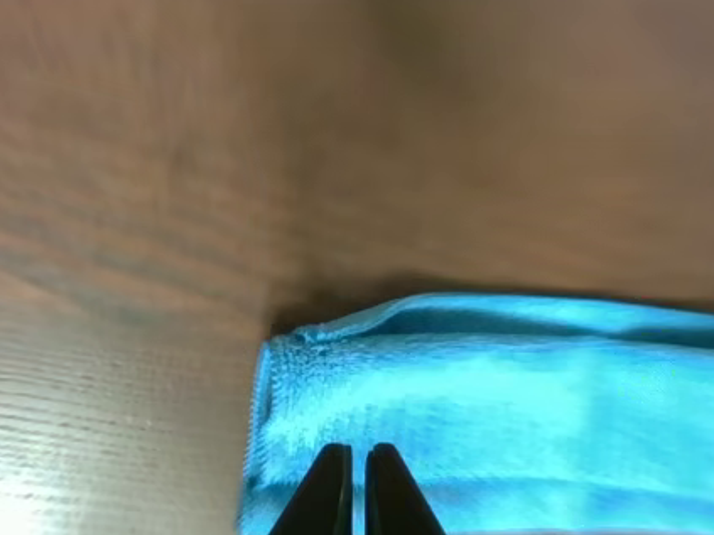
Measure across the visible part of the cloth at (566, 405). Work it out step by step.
Physical size: about 12.5 cm
Endpoints: (564, 532), (568, 299)
Apparent size = sqrt((568 - 564)^2 + (532 - 299)^2) = 233 px
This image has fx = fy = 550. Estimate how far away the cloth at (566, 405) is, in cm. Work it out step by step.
Distance from the camera = focal length * physical size / apparent size = 550 * 12.5 / 233 = 29.5 cm
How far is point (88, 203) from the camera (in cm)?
23.0
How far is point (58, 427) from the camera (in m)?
0.228
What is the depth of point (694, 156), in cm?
32.7
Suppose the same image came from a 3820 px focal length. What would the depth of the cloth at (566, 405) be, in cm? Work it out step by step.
Distance from the camera = focal length * physical size / apparent size = 3820 * 12.5 / 233 = 204.9 cm
